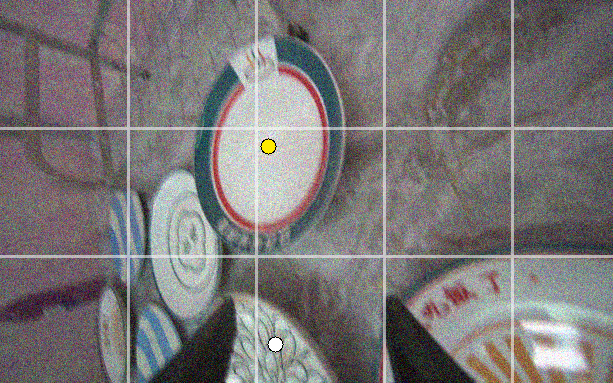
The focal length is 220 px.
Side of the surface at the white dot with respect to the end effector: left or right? left
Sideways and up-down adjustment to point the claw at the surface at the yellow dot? left by 4 cm; up by 2 cm
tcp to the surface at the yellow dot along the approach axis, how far 18 cm
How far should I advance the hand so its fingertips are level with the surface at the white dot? 7 cm
